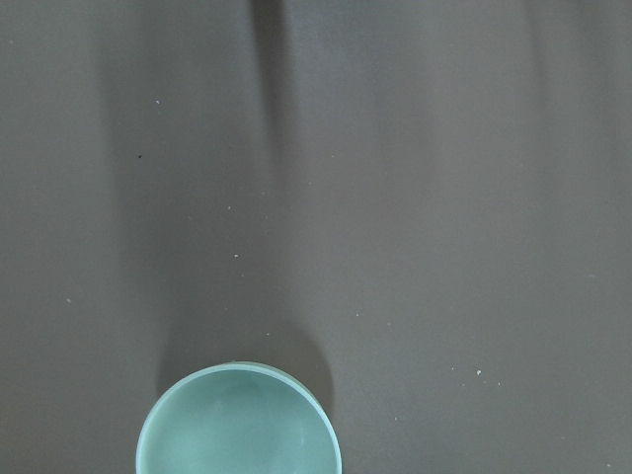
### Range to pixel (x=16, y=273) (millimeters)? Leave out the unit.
352

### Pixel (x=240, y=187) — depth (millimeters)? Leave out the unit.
343

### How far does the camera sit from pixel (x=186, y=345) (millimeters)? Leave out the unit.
349

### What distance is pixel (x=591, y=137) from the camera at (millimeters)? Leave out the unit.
332

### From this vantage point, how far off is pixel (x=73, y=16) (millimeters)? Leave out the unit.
343

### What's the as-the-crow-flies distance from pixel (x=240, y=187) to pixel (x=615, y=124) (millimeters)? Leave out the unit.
279

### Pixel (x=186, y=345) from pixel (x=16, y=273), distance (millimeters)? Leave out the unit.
143

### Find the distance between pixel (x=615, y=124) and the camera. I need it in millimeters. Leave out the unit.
331

